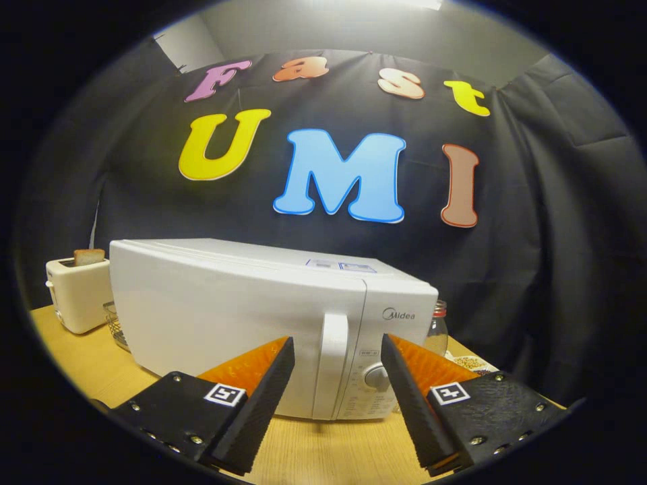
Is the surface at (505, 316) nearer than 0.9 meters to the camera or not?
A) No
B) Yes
B
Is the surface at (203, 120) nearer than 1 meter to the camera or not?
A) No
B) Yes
B
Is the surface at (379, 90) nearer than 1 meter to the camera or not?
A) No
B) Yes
B
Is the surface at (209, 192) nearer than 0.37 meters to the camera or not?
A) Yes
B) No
B
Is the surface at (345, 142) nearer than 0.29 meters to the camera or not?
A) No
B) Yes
A
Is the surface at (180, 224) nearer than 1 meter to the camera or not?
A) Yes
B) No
A
